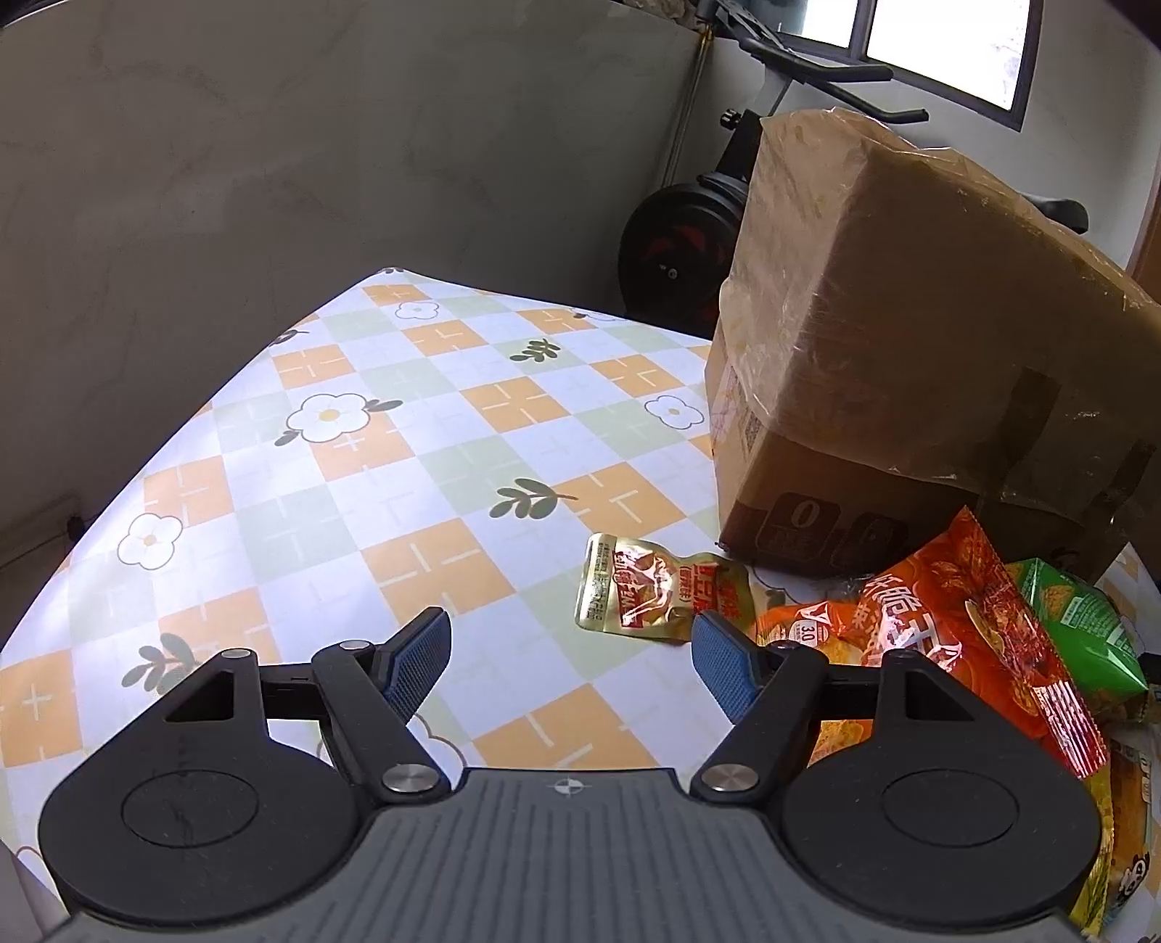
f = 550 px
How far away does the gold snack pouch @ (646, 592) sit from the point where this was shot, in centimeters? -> 25.3 centimeters
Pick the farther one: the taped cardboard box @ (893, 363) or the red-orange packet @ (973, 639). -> the taped cardboard box
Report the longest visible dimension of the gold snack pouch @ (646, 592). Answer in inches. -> 3.4 inches
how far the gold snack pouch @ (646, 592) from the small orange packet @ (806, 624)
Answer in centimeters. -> 7.7 centimeters
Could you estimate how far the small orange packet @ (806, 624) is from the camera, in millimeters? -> 210 millimeters
